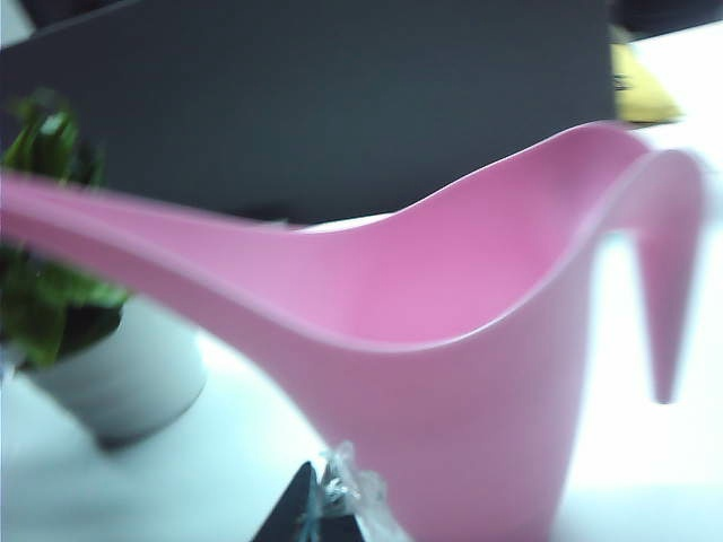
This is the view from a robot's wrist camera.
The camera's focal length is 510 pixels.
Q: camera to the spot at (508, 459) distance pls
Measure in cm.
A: 22 cm
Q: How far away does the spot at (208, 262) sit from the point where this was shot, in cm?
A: 23 cm
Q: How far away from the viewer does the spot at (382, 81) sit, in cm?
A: 59 cm
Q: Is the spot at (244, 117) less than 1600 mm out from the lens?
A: yes
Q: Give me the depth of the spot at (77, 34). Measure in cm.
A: 61 cm
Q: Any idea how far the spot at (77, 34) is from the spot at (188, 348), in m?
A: 0.41 m
